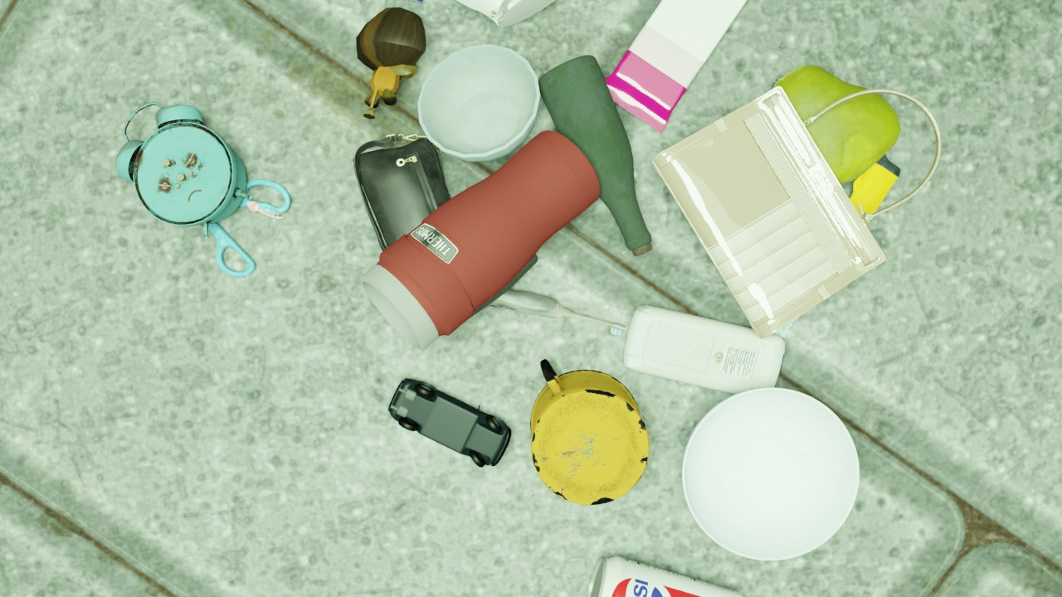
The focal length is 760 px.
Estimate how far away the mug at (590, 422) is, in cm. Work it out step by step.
Opposite edges: (590, 369), (590, 504)
Actual size across the line of sight ≈ 11.6 cm
Apparent size = 504 - 369 = 135 px
Distance = focal length × actual size / apparent size = 760 × 11.6 / 135 = 65.3 cm
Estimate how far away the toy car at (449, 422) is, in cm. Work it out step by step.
Opposite edges: (393, 395), (504, 452)
Actual size across the line of sight ≈ 11.3 cm
Apparent size = √((504 - 393)² + (452 - 395)²) = 125 px
Distance = focal length × actual size / apparent size = 760 × 11.3 / 125 = 68.7 cm
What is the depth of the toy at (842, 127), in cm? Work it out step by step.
Opposite edges: (796, 67), (865, 171)
Actual size across the line of sight ≈ 10.7 cm
Apparent size = √((865 - 796)² + (171 - 67)²) = 125 px
Distance = focal length × actual size / apparent size = 760 × 10.7 / 125 = 65.1 cm
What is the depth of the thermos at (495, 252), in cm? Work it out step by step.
Opposite edges: (383, 317), (587, 159)
Actual size across the line of sight ≈ 21.4 cm
Apparent size = √((587 - 383)² + (317 - 159)²) = 258 px
Distance = focal length × actual size / apparent size = 760 × 21.4 / 258 = 63.0 cm
